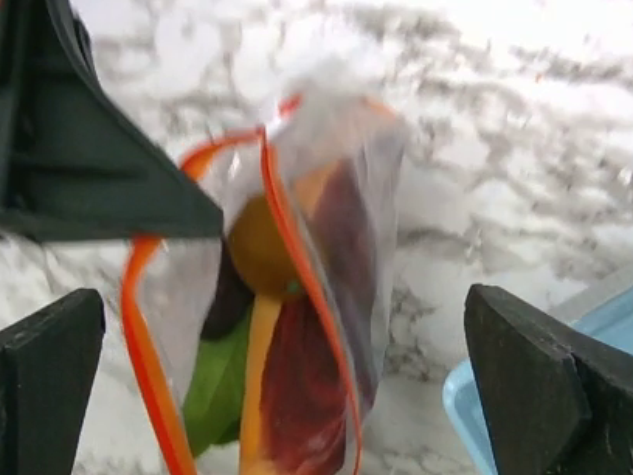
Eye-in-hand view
Question: What's the distance from my viewpoint to the spot at (x=487, y=354)? (in millimetres)
Answer: 132 mm

Question: Compute the depth difference, the spot at (x=610, y=176) minus the spot at (x=506, y=326). (in millimetres)
Answer: 304 mm

Question: Range to the spot at (x=352, y=199)? (in millimetres)
Answer: 285 mm

Question: How far into the scene is the spot at (x=196, y=22), counting from the camera? (in millimetres)
Answer: 569 mm

Question: Is the spot at (x=549, y=360) less than 200 mm away from where the picture was taken?
Answer: yes

Question: depth from camera for the spot at (x=432, y=230)
(in millimetres)
Answer: 444 mm

Question: Please give distance of the spot at (x=196, y=22) from the spot at (x=487, y=354). (in millimetres)
Answer: 515 mm

